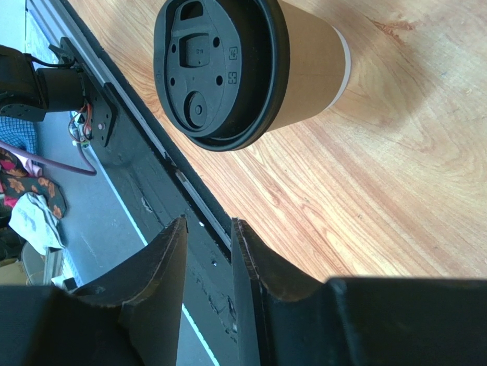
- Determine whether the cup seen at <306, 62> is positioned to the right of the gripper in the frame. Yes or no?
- yes
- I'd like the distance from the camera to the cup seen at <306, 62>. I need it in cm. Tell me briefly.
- 16.6cm from the camera.
